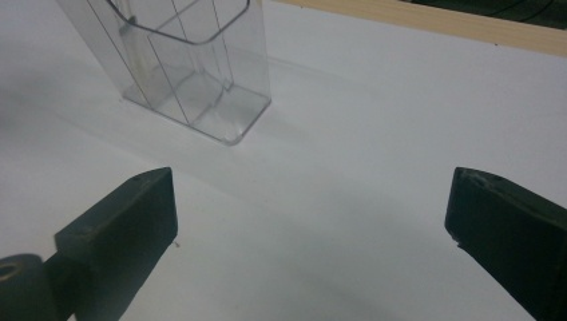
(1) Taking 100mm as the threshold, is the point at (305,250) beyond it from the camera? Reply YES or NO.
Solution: YES
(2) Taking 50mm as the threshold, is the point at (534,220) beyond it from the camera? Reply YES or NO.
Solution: YES
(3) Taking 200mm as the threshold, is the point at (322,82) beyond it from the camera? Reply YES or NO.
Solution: YES
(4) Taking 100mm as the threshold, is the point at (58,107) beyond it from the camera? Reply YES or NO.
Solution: YES
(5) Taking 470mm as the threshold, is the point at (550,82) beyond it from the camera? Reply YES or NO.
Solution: NO
